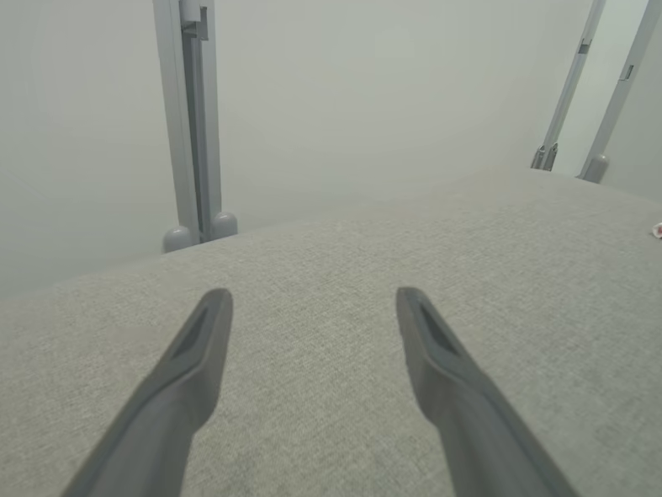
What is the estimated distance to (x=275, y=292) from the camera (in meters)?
0.24

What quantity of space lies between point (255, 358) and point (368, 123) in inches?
23.57

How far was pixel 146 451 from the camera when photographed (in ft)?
0.20

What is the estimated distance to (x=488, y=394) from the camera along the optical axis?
71 mm

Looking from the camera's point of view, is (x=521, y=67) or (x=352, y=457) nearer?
(x=352, y=457)

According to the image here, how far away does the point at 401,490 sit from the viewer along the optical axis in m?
0.14

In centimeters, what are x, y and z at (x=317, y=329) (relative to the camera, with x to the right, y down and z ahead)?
(-0.7, 4.2, 21.2)

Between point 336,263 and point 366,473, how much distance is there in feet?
0.50

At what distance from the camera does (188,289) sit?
0.799 feet

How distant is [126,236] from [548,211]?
1.597ft

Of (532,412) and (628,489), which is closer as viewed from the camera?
(628,489)

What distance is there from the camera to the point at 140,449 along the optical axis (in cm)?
6.1

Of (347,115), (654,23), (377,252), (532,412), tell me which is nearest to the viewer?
(532,412)

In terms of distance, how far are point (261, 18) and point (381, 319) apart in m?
0.46

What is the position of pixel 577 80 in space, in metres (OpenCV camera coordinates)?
(0.618, -0.421, 1.059)

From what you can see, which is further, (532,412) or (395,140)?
(395,140)

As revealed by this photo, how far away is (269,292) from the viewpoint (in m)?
0.24

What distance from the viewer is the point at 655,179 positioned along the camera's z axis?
0.96 metres

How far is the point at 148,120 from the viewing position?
1.601 feet

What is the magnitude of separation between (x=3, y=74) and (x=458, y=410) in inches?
19.31

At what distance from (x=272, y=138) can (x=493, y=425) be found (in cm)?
59.6

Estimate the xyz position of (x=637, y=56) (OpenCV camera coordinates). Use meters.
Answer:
(0.689, -0.431, 0.943)

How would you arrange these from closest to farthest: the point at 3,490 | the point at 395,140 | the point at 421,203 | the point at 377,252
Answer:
the point at 3,490
the point at 377,252
the point at 421,203
the point at 395,140
